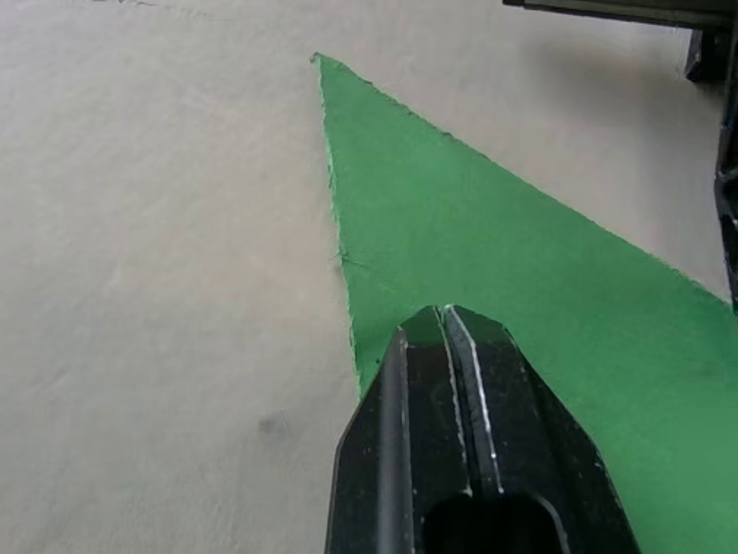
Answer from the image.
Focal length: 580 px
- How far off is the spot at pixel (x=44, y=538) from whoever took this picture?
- 0.088m
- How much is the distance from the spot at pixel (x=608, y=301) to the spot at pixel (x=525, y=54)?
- 0.064m
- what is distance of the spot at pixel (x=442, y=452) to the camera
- 0.060m
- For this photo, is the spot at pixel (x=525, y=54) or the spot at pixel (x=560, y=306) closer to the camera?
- The spot at pixel (x=560, y=306)
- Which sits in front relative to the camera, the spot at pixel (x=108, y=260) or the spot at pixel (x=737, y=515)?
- The spot at pixel (x=737, y=515)
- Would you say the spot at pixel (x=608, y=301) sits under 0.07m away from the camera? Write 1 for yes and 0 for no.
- 0
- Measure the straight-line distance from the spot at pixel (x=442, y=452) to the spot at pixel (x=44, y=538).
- 0.067m
